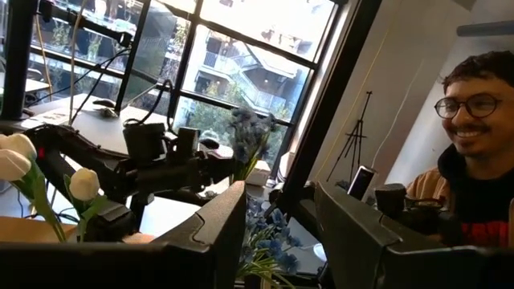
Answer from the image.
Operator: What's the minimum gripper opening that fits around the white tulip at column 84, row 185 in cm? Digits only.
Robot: 3
